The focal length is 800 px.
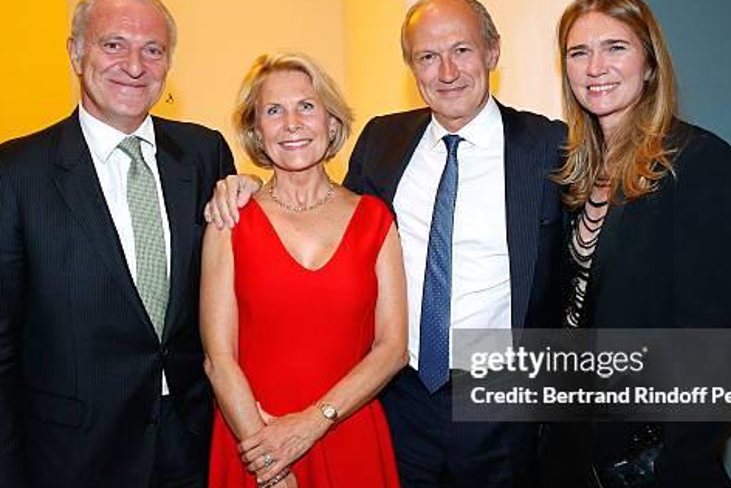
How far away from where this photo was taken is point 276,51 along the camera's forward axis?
2.15 meters

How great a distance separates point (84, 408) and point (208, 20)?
15.8 feet

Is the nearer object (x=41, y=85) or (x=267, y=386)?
(x=267, y=386)

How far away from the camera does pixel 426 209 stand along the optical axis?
7.75 feet

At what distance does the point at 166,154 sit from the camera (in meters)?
2.15

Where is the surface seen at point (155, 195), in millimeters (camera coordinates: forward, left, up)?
(2059, 537, 122)

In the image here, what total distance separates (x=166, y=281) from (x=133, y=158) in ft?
1.07

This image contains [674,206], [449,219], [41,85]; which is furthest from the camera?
[41,85]

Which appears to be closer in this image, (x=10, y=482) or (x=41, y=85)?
(x=10, y=482)

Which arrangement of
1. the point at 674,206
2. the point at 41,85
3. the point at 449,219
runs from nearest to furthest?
the point at 674,206 < the point at 449,219 < the point at 41,85

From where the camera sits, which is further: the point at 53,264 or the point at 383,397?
the point at 383,397

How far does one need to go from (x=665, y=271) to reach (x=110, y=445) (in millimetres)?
1430

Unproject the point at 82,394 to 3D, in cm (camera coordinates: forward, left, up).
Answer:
(195, 69, -37)

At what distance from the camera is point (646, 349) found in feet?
6.48

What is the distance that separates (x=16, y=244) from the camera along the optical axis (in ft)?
6.15

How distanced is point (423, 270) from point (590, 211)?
50 cm

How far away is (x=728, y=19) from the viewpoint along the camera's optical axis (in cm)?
249

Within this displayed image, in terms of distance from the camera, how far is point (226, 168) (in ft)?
7.78

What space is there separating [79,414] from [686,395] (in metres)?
1.48

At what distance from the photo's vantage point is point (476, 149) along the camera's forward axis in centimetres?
237

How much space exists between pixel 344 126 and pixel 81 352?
0.90 metres

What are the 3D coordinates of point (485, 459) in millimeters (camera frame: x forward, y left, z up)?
(2247, -339, -609)

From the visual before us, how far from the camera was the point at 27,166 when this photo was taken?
1.91 metres
